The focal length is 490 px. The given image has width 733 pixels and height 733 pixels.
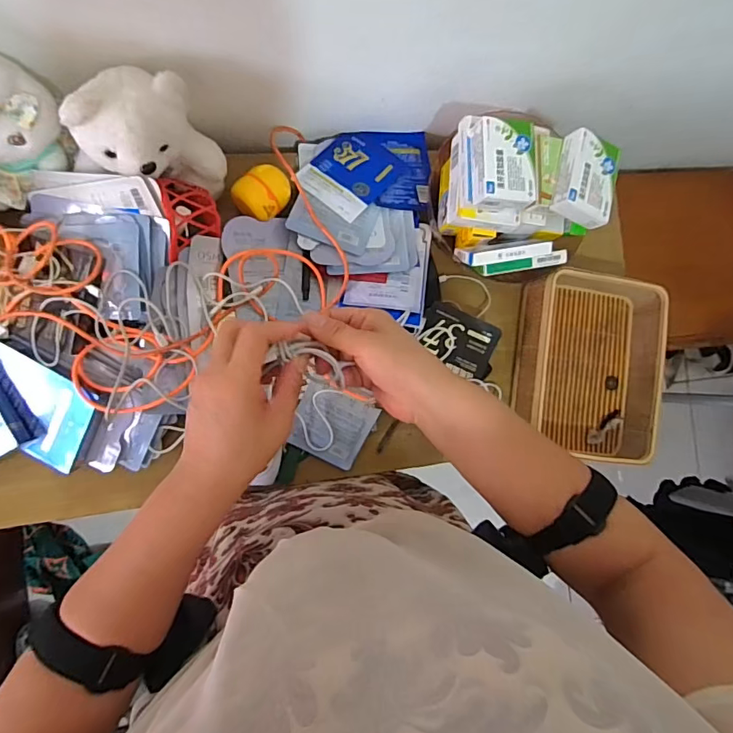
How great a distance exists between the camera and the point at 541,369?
0.721 m

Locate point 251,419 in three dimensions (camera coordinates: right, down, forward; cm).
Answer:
(-8.0, 3.7, 33.7)

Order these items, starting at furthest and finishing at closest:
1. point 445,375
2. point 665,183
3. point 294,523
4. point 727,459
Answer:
point 727,459 → point 665,183 → point 294,523 → point 445,375

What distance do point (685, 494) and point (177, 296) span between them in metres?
0.952

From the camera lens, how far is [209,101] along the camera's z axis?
64.6 cm

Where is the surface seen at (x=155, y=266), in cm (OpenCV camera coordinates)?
(-26.2, -12.4, 60.3)

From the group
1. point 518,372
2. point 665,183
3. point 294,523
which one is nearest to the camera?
point 294,523

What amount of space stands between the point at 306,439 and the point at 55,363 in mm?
334

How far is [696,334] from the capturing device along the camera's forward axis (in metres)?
1.089

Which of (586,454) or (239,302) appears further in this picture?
(586,454)

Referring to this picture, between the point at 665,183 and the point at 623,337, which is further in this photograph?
the point at 665,183

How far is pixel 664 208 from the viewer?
107.2 cm

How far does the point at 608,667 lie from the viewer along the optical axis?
0.229 metres

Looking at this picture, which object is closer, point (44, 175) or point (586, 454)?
point (44, 175)

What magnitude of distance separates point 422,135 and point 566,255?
29.7cm

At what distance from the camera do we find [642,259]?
43.28 inches

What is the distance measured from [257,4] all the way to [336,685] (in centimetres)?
59.5

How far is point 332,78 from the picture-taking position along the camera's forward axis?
2.016ft

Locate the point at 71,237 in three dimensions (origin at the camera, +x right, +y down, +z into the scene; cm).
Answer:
(-36.1, -15.8, 59.4)

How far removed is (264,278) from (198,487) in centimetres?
38.4

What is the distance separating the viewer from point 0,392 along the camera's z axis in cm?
60.8

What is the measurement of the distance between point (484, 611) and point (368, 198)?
59.7cm

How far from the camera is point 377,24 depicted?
1.771 feet
